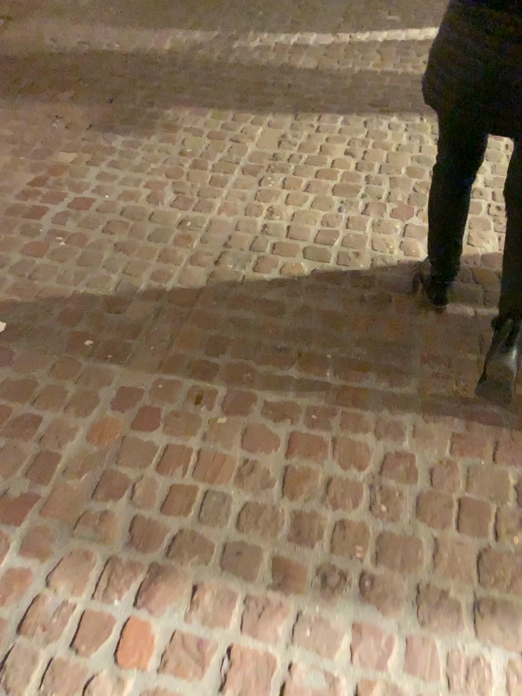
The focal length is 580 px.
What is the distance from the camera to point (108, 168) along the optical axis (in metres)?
2.56

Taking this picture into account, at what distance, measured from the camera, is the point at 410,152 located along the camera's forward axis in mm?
2664

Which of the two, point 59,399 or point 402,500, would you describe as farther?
point 59,399

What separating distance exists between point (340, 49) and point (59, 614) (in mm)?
3510

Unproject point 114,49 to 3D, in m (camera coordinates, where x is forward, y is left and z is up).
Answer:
(3.63, 0.92, 1.84)

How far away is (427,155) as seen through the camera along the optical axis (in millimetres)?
2633

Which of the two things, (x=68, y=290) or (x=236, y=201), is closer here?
(x=68, y=290)

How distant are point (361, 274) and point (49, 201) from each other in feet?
4.31

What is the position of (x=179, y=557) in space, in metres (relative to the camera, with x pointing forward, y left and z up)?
(1.29, 0.18, -0.48)

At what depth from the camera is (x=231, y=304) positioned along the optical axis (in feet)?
6.27

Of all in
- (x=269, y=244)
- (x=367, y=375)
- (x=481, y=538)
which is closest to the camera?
(x=481, y=538)

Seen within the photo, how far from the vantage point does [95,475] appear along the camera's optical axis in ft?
4.74

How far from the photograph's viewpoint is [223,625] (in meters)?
1.18

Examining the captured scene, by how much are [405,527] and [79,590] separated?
739mm

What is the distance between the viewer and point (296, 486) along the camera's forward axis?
1.41 meters

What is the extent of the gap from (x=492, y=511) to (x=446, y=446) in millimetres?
200

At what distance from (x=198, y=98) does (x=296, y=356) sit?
200 cm

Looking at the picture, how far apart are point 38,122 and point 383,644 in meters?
2.79

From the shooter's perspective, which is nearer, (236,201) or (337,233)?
(337,233)

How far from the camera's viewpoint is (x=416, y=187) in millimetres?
2457

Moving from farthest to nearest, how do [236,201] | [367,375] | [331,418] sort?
[236,201] → [367,375] → [331,418]

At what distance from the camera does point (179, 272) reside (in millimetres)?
2039

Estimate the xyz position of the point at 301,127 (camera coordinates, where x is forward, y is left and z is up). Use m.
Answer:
(2.88, -0.21, 1.06)
